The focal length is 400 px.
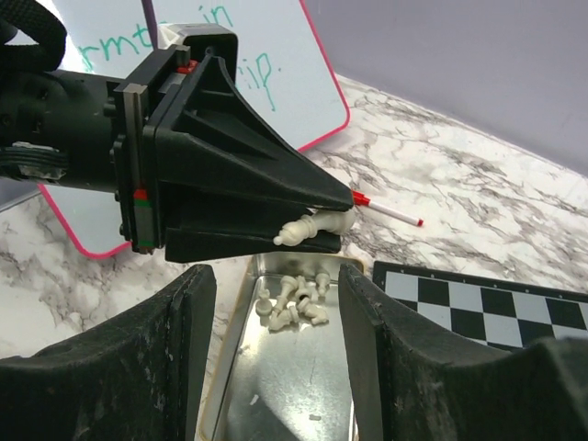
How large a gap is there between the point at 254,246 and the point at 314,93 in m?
0.45

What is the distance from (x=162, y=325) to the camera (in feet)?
0.29

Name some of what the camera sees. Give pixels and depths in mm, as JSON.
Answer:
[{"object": "shallow rectangular metal tin", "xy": [288, 395], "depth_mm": 350}]

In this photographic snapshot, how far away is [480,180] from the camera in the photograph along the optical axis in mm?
562

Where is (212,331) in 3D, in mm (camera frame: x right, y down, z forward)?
(-82, 111, 398)

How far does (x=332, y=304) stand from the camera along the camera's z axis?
416 millimetres

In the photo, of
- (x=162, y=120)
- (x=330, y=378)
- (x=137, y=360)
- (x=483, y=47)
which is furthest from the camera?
(x=483, y=47)

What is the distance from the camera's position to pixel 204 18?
50.0 centimetres

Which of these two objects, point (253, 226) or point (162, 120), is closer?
point (162, 120)

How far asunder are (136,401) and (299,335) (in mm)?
330

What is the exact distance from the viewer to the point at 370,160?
59.7 centimetres

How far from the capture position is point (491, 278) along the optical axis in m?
0.42

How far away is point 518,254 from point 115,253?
1.526 feet

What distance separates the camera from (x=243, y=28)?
52.6 centimetres

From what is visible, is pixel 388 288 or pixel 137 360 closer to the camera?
pixel 137 360

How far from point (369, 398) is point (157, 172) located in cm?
11.2

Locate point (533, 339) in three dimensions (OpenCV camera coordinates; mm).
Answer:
(223, 111, 371)

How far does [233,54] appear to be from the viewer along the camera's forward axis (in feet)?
0.87
